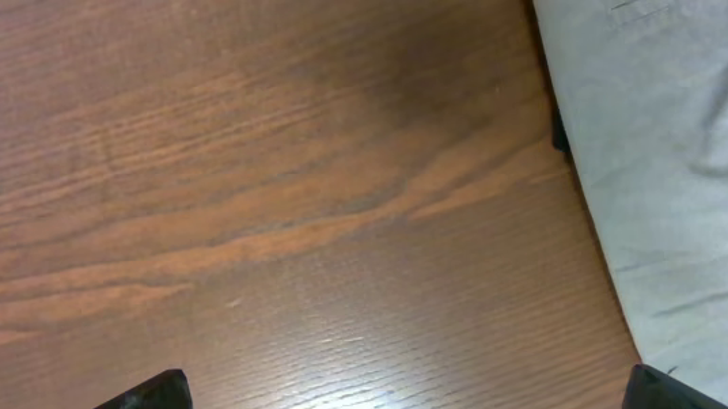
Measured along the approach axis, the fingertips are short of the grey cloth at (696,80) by 17 cm.
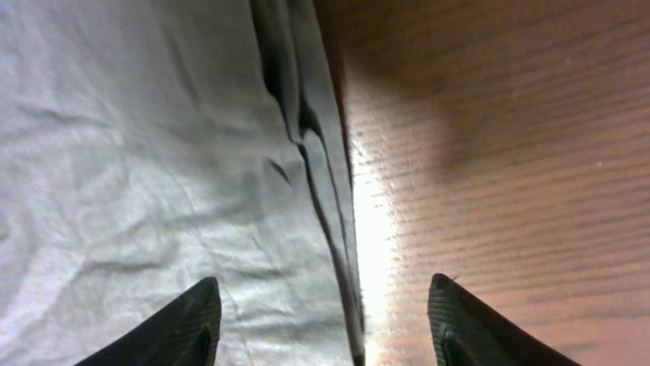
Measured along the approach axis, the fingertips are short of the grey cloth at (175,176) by 4 cm.
